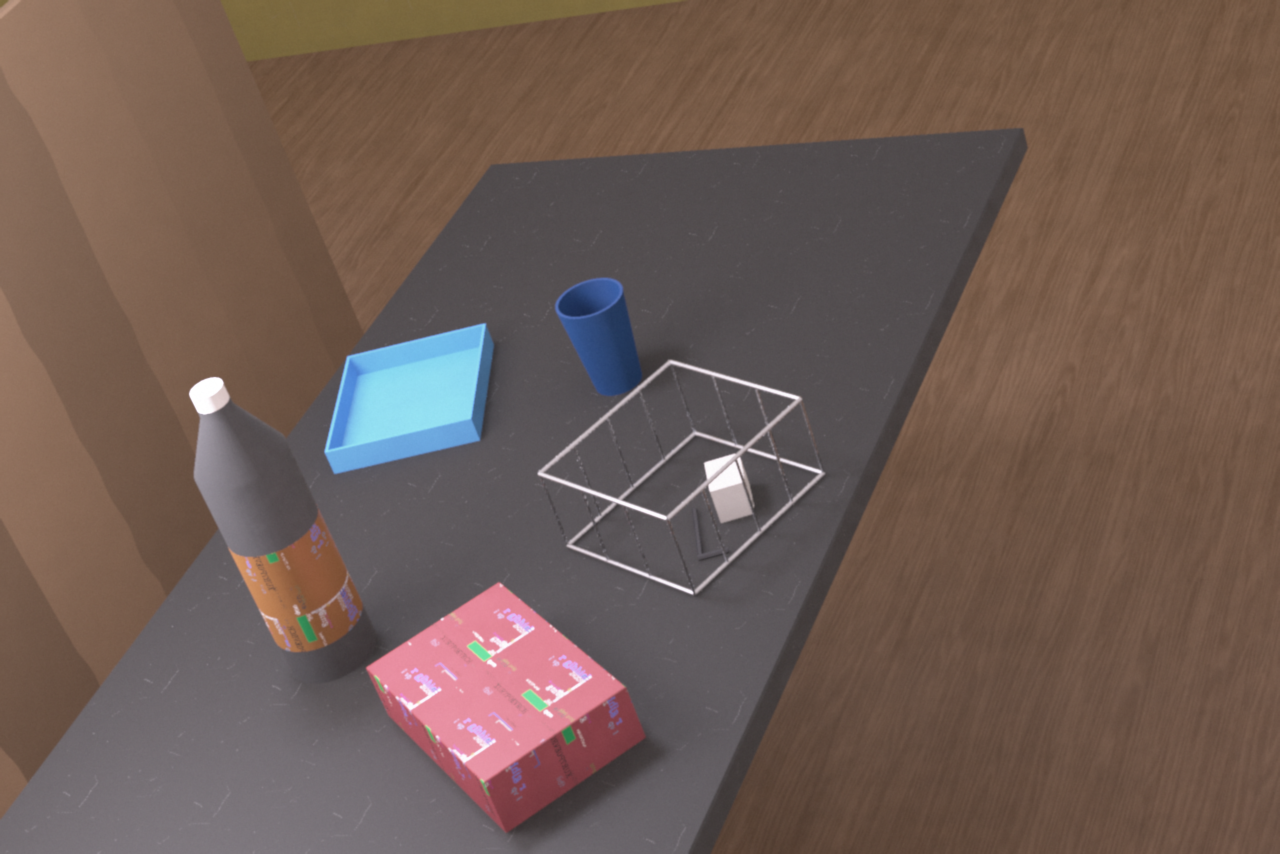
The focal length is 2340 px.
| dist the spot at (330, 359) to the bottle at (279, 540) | 110 cm |
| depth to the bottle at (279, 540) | 208 cm |
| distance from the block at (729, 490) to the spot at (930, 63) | 241 cm |
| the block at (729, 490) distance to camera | 217 cm |
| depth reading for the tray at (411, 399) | 253 cm |
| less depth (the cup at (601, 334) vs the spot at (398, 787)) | The spot at (398, 787) |
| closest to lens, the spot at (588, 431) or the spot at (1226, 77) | The spot at (588, 431) |
